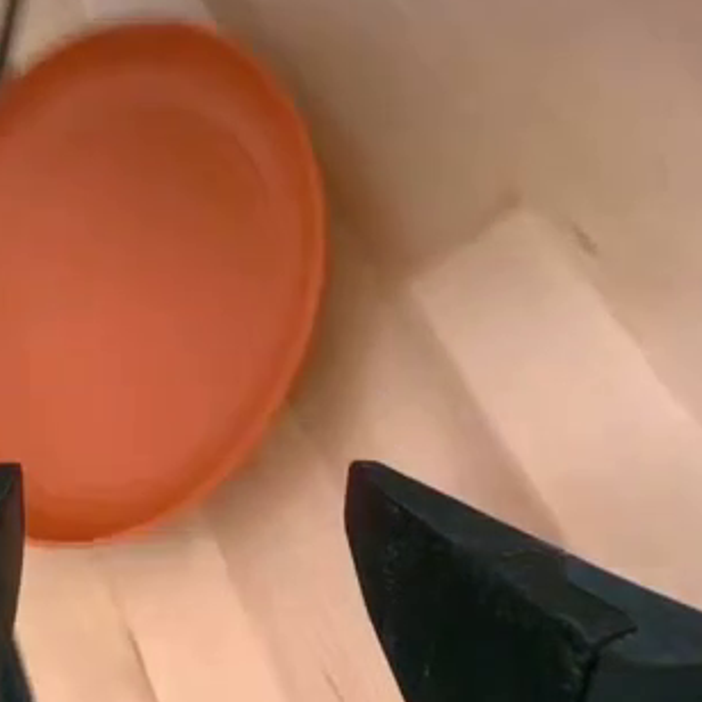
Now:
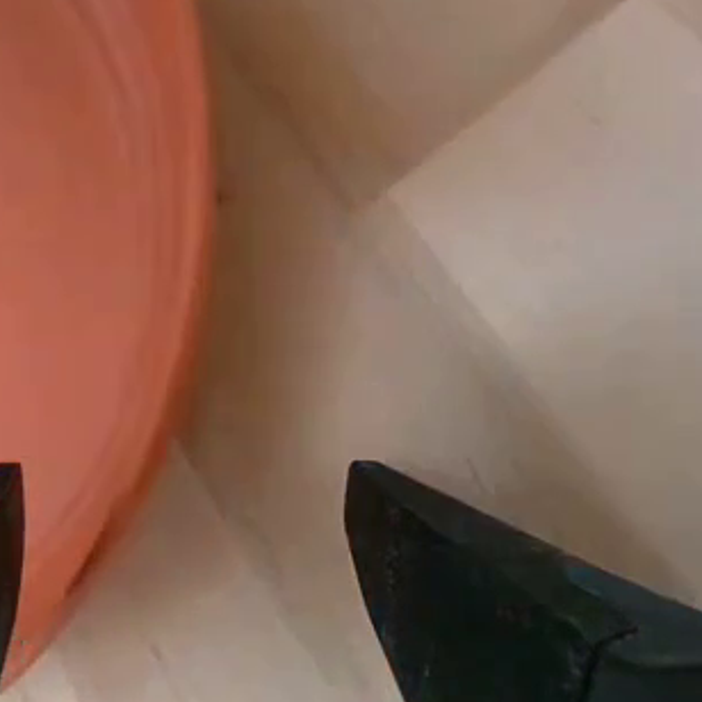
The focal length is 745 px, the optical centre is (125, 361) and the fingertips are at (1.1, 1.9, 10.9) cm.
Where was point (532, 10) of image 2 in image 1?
[484, 202]
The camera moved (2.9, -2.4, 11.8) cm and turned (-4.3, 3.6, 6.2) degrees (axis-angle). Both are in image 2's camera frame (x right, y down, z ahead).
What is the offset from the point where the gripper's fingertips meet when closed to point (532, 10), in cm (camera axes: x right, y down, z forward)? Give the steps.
In image 1: (484, 202)
Lens distortion: small
Without the rotation = (484, 202) rotated by (4.3, -3.6, -6.2) degrees = (413, 112)
Disparity in x = 413 - 532 = -119 px
Pixels from centre = 413 - 125 = 288 px
Depth = (focal length × move right - pixels from centre × move ahead) / disparity = (745 × 2.9 - 288 × 11.8) / (-119) = (2160.5 - 3398.4) / (-119) = -1237.9 / (-119) = 10.4 cm
Right of the camera ≈ 5.8 cm
Down from the camera ≈ -5.0 cm
From the fingertips = (right, down, depth) - fingertips = (5.8, -5.0, 10.4) - (1.1, 1.9, 10.9) = (4.7, -6.9, -0.5) cm
Would the fingertips close on that exact spot? no
